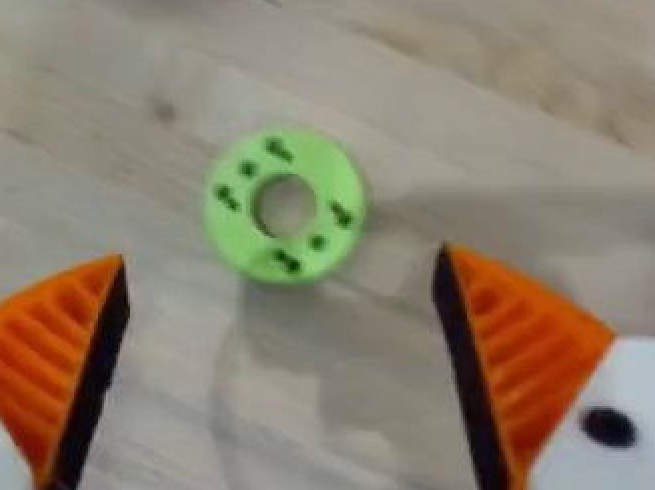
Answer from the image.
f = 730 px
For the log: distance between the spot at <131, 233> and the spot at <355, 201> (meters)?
About 0.135 meters.

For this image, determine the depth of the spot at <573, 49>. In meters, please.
About 0.420 meters.

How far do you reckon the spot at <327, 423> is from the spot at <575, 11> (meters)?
About 0.271 meters.

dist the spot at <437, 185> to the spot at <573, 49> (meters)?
About 0.106 meters.

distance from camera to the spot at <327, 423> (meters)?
About 0.428 meters.

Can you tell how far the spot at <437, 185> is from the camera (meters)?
About 0.423 meters.

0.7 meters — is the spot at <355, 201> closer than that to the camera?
Yes.

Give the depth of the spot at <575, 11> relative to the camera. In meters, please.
About 0.420 meters.

